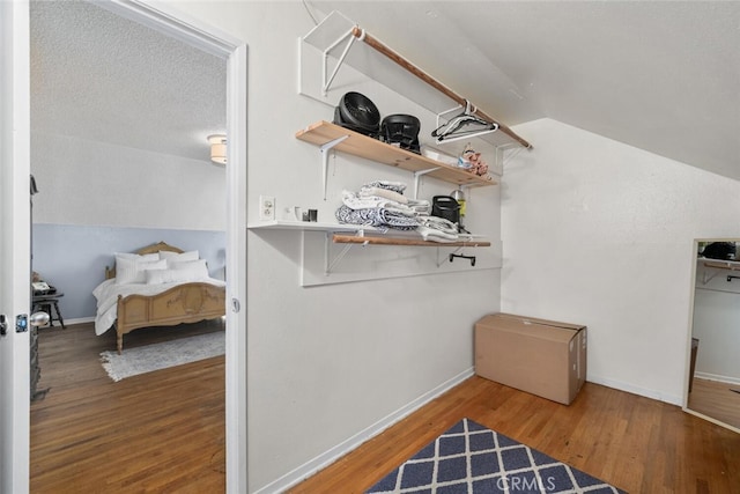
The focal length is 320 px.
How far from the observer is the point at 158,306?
376cm

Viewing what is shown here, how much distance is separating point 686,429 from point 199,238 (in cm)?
632

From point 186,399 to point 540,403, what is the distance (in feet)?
8.99

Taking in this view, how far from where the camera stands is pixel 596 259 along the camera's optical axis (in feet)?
9.00

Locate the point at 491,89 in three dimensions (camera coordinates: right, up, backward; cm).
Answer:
(90, 117, -234)

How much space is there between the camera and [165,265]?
16.1 ft

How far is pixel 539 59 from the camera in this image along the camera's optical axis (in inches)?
67.6

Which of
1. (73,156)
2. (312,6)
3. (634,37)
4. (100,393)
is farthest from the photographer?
(73,156)

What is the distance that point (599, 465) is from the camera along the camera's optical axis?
5.71 feet

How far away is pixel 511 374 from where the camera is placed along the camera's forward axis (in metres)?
2.62

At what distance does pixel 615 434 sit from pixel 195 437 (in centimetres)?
269

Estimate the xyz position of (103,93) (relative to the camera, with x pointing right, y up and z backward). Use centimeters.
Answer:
(-219, 126, -259)

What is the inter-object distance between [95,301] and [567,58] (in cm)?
625

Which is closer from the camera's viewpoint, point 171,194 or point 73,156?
point 73,156

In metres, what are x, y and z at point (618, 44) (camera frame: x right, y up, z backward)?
(1.03, 0.84, -1.31)

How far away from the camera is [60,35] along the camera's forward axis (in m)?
1.77

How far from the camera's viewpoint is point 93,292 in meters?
4.66

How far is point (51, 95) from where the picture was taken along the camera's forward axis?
2.64 metres

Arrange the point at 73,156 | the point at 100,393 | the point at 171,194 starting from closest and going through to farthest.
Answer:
the point at 100,393 → the point at 73,156 → the point at 171,194

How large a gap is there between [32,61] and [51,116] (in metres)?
1.47

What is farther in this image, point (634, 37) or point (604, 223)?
point (604, 223)

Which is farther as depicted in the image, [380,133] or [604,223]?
[604,223]

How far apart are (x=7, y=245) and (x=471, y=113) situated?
2.27 m
